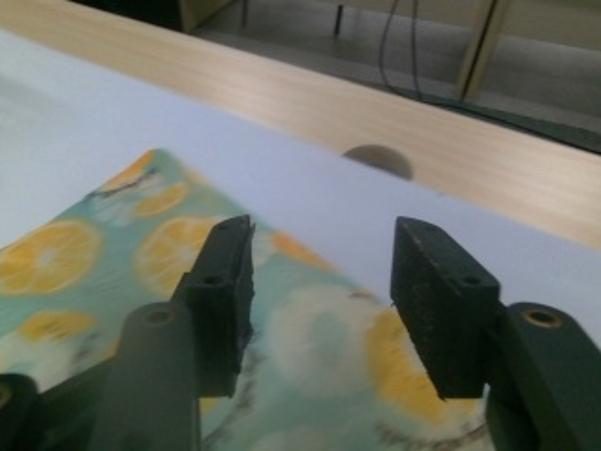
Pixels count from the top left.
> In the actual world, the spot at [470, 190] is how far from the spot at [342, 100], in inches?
4.9 inches
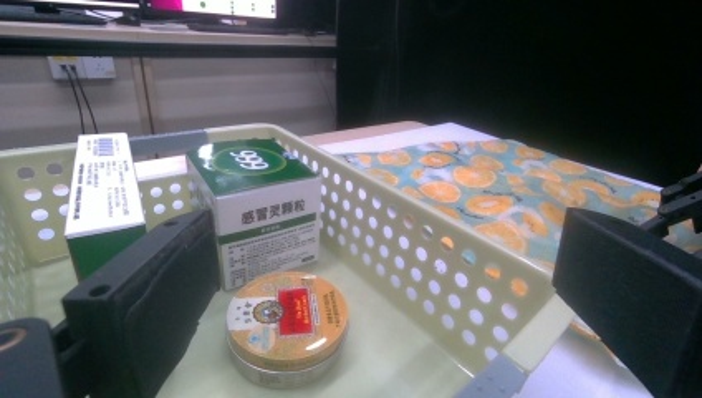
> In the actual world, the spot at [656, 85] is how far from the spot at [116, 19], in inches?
70.4 inches
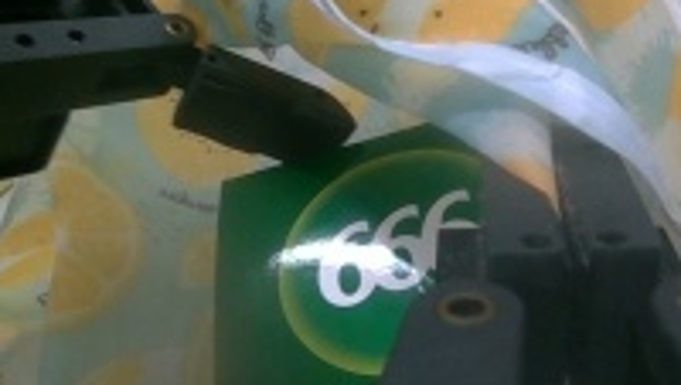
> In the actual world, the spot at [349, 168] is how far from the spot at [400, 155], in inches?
0.5 inches
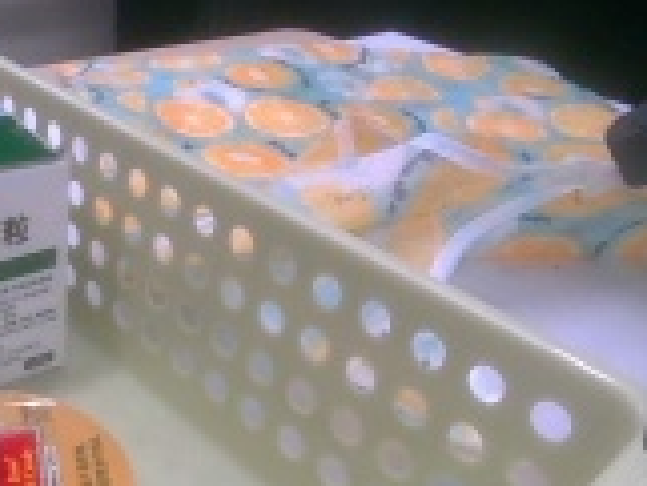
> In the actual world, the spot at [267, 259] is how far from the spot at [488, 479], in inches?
3.0 inches
